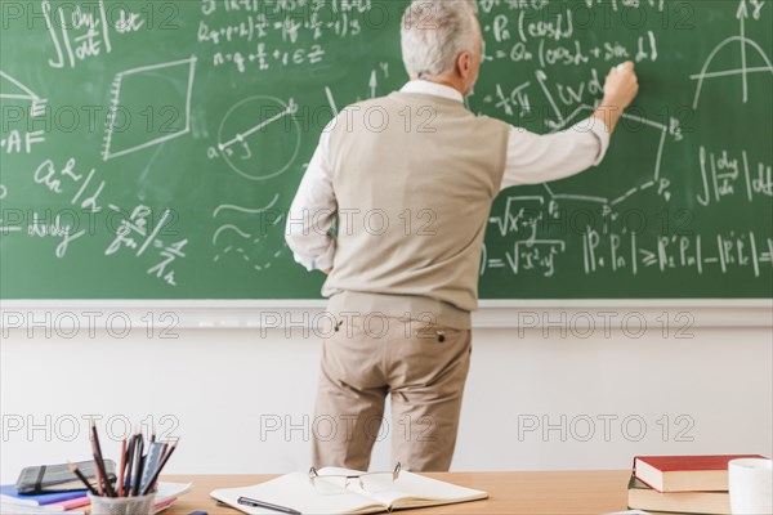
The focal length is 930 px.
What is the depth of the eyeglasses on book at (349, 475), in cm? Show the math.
Edges: (308, 478), (400, 474)
Real size parallel to the image plane ≈ 15.6 cm
Size in pixels = sqrt((400 - 308)^2 + (478 - 474)^2) = 92 px
Distance from the camera = focal length * real size / size in pixels = 930 * 15.6 / 92 = 157.7 cm
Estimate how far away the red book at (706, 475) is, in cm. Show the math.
Edges: (633, 459), (764, 457)
Real size parallel to the image plane ≈ 20.0 cm
Size in pixels = sqrt((764 - 633)^2 + (459 - 457)^2) = 131 px
Distance from the camera = focal length * real size / size in pixels = 930 * 20.0 / 131 = 142.0 cm
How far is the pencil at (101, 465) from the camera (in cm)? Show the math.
Edges: (95, 422), (99, 495)
Real size parallel to the image plane ≈ 10.1 cm
Size in pixels = sqrt((99 - 95)^2 + (495 - 422)^2) = 73 px
Distance from the camera = focal length * real size / size in pixels = 930 * 10.1 / 73 = 128.7 cm
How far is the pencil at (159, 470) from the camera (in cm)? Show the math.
Edges: (176, 440), (143, 494)
Real size parallel to the image plane ≈ 8.9 cm
Size in pixels = sqrt((176 - 143)^2 + (494 - 440)^2) = 63 px
Distance from the camera = focal length * real size / size in pixels = 930 * 8.9 / 63 = 131.4 cm
